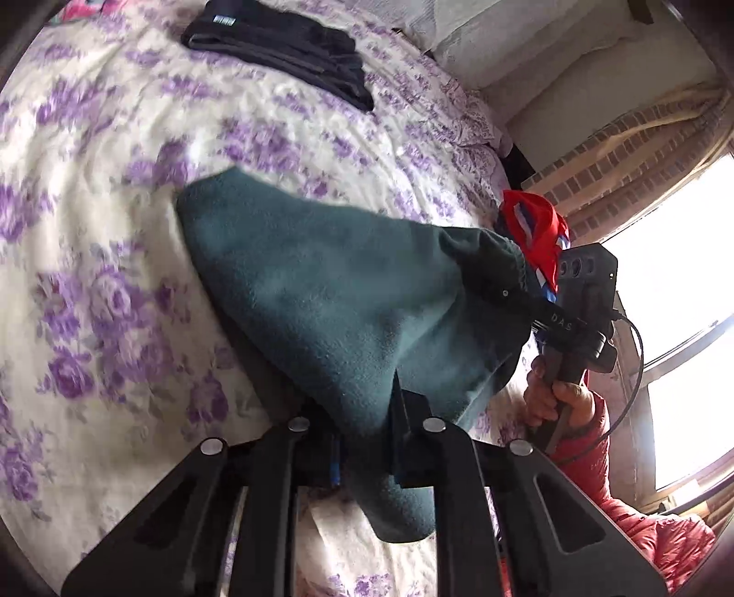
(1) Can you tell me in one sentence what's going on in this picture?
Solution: A black gripper is holding a dark teal piece of cloth over a flower-patterned bedspread, while a person's hand holds another gripper device beside a bright window.
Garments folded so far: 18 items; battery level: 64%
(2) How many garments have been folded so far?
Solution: So far, 18 items have been folded.
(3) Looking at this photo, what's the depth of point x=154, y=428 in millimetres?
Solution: 73 mm
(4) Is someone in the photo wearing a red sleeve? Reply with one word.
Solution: Yes
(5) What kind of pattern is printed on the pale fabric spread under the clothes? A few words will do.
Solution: Purple flowers with grey leaves
